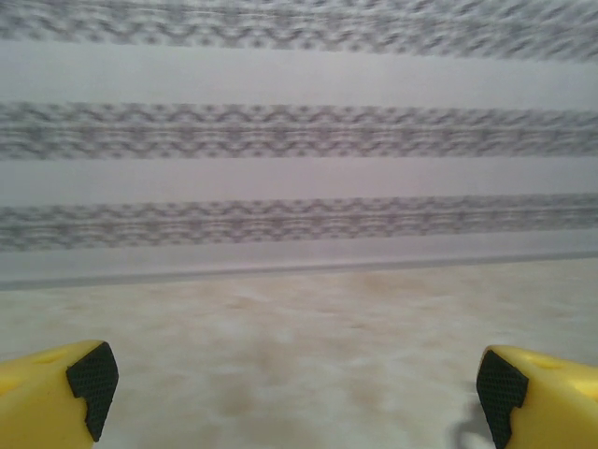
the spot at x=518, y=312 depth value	49.7 cm.
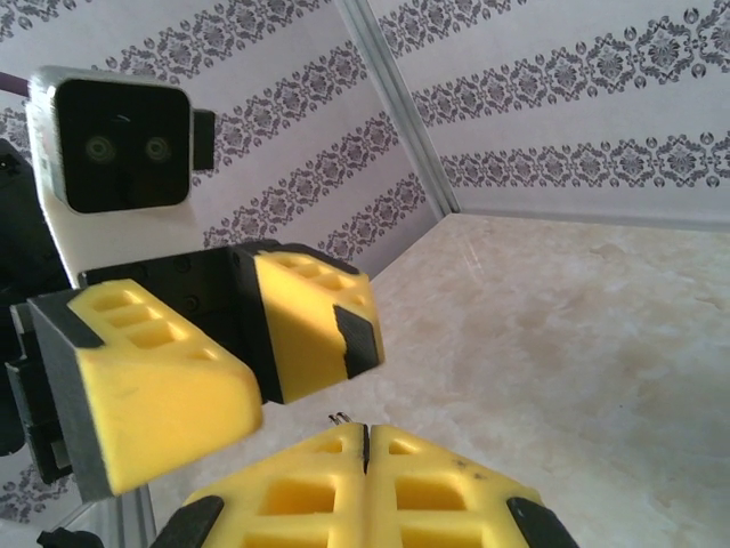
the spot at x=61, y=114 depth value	13.3 cm.
